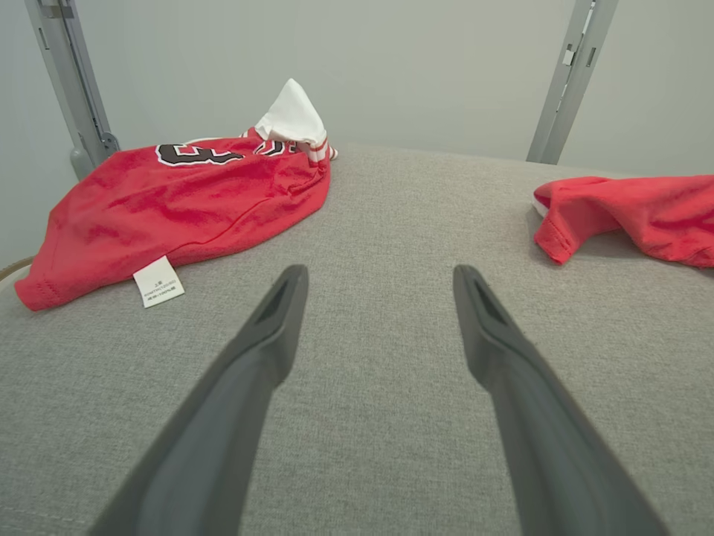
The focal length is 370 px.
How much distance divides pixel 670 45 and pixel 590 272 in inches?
27.19

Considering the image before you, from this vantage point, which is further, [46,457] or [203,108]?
[203,108]

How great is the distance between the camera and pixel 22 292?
0.758ft

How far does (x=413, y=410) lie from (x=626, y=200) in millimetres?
228

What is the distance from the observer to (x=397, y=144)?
0.800 meters

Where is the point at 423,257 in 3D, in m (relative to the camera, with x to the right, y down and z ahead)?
(0.054, -0.009, 0.290)

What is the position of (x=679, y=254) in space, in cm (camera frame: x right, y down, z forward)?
(27.4, -1.1, 29.1)

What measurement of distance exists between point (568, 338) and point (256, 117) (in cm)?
76.6

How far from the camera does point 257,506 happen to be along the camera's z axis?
173 millimetres

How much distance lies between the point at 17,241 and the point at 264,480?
685 millimetres

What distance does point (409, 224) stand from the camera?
0.325 meters

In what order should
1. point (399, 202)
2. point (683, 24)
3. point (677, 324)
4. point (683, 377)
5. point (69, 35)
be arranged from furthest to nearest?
point (69, 35)
point (683, 24)
point (399, 202)
point (677, 324)
point (683, 377)

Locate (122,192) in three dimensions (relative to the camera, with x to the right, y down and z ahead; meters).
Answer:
(-0.205, -0.066, 0.317)

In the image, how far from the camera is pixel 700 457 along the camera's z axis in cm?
18.8

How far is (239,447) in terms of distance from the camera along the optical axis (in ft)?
0.217

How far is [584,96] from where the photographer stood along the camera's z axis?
70.6cm

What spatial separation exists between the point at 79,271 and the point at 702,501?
0.391m

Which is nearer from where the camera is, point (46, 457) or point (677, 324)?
point (46, 457)

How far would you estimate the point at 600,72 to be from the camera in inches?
26.67

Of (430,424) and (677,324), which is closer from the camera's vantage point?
(430,424)

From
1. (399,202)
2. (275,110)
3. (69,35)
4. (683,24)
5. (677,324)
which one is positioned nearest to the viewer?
(677,324)

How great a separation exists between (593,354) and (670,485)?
77 millimetres

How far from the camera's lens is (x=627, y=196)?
0.267 m
